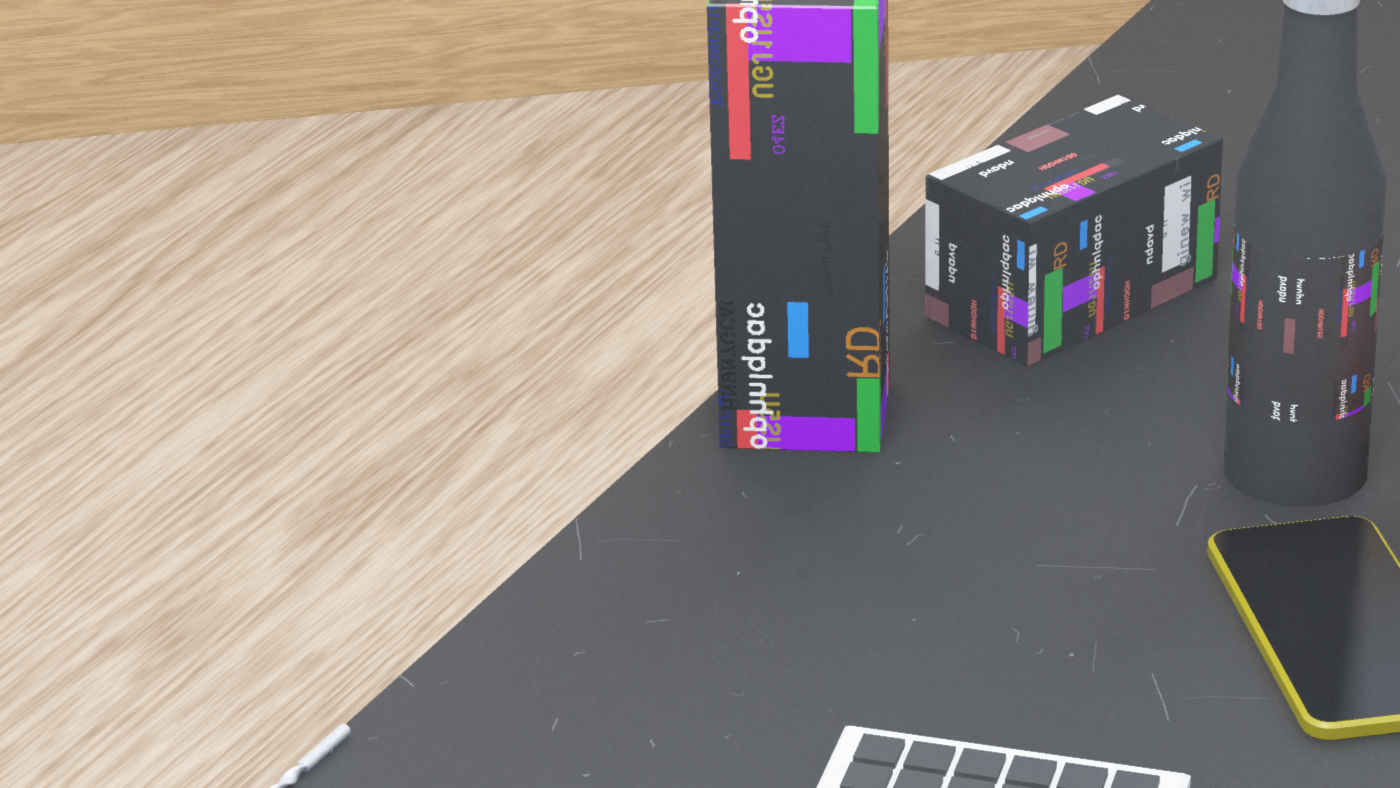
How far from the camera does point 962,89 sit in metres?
4.032

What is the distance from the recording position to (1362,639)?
4.860ft

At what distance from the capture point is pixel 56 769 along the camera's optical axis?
2.978 metres

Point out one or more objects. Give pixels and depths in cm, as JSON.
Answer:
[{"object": "box", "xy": [1072, 228], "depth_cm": 168.2}]

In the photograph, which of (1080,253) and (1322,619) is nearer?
(1322,619)

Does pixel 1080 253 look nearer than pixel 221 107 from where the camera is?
Yes

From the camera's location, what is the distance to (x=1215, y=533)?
1554 mm

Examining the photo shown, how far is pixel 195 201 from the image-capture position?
3.849m

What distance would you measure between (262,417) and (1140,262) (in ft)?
6.020

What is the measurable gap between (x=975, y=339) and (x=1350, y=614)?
0.915ft

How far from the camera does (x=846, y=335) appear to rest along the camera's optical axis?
1.607 m

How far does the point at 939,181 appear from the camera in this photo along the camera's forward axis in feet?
5.576

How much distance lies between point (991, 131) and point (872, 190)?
7.824 ft

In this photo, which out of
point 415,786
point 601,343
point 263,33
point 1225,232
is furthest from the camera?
point 263,33

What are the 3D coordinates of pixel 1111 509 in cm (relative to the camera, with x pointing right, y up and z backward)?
(17.0, -4.8, -158.8)

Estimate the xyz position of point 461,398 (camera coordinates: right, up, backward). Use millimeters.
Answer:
(-216, -4, -3478)

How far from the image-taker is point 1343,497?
158.9cm

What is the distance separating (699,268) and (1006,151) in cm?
197.1
